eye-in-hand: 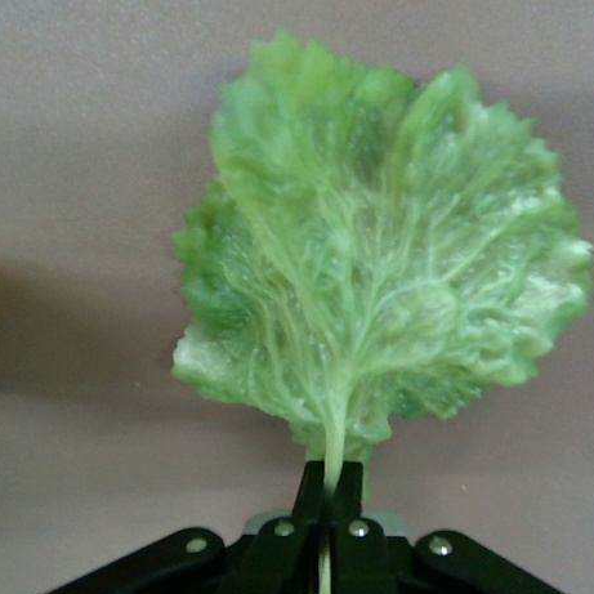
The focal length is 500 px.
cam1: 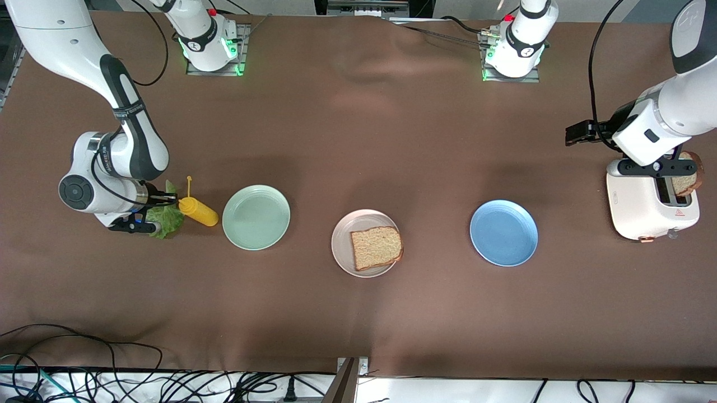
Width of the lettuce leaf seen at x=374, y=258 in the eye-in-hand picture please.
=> 10.5 centimetres
